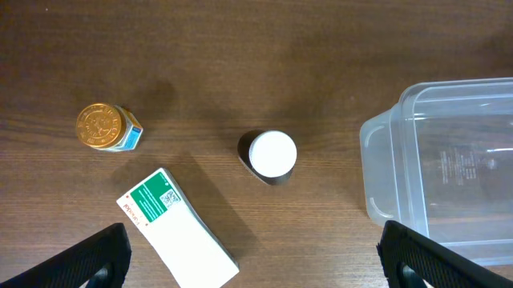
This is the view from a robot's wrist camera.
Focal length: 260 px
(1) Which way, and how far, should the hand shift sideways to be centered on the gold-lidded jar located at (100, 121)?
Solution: 5 inches to the left
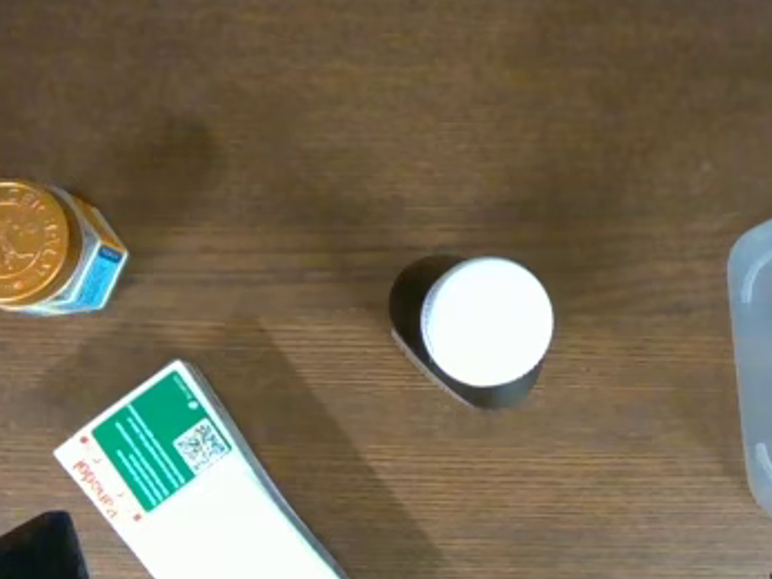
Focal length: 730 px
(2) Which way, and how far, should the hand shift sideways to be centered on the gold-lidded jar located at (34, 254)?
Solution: 5 inches to the left
